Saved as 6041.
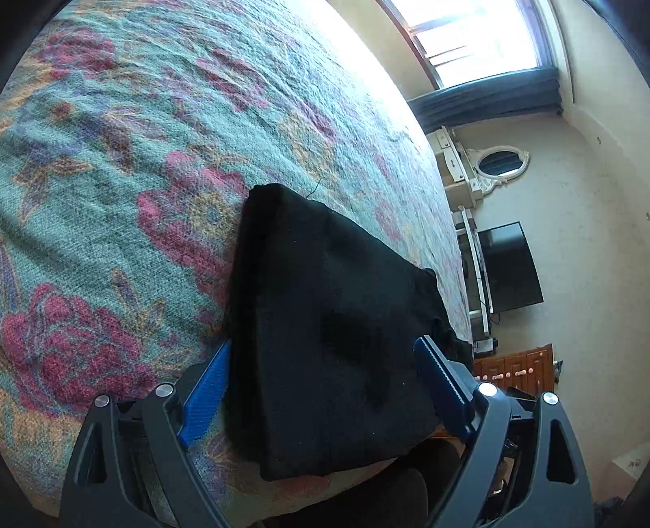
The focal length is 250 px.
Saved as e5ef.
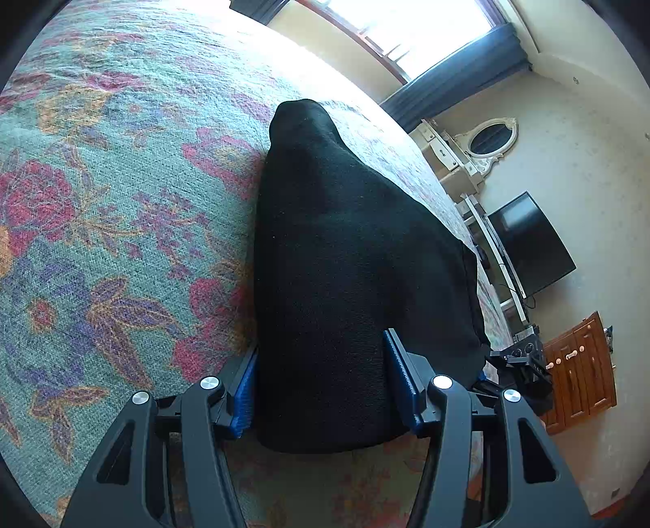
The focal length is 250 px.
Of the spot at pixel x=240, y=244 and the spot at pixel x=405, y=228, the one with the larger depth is the spot at pixel x=405, y=228.
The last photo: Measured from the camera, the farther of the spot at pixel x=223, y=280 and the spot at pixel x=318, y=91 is the spot at pixel x=318, y=91.
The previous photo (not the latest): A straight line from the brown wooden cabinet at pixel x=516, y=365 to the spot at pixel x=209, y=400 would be 1988 mm long.
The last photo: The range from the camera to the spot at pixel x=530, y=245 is 1420 mm.
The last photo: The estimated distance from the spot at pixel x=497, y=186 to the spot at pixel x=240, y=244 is 2721 mm.
